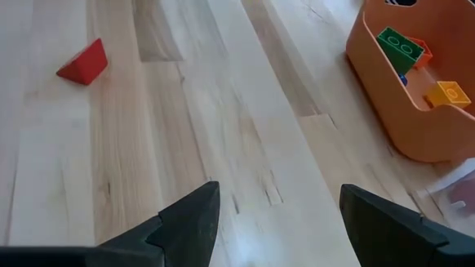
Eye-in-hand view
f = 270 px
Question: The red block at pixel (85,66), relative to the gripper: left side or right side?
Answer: For the red block at pixel (85,66), it's left.

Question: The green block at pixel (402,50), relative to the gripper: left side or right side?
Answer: For the green block at pixel (402,50), it's right.

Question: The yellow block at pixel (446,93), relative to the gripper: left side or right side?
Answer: For the yellow block at pixel (446,93), it's right.

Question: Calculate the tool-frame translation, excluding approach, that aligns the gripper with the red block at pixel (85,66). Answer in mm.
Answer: Move the gripper 150 mm to the left and 43 mm up.

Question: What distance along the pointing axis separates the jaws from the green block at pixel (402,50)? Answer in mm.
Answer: Roughly 230 mm.

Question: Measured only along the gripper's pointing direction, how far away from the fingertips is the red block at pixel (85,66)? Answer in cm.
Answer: That'd be 12.7 cm.

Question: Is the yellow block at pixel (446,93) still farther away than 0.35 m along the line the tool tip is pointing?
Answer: no

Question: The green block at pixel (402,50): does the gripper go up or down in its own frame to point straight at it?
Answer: It's up in the gripper's frame.

